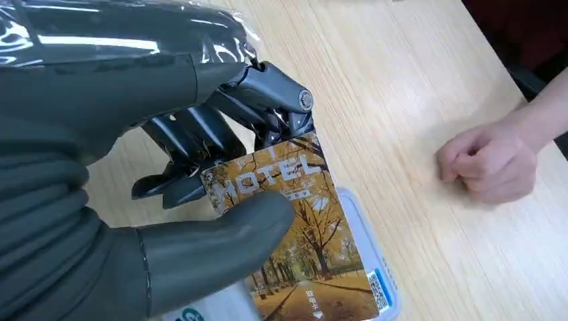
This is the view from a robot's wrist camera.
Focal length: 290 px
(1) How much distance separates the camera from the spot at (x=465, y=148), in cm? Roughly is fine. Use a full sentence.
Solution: Measured from the camera, the spot at (x=465, y=148) is 25 centimeters away.
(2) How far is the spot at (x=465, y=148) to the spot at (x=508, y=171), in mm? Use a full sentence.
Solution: A string stretched from the spot at (x=465, y=148) to the spot at (x=508, y=171) would measure 36 millimeters.
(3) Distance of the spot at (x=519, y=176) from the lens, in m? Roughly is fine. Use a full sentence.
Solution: The spot at (x=519, y=176) lies at roughly 0.23 meters from the camera.
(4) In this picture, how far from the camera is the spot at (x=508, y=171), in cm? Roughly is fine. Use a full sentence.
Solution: From the lens, the spot at (x=508, y=171) is about 23 centimeters away.
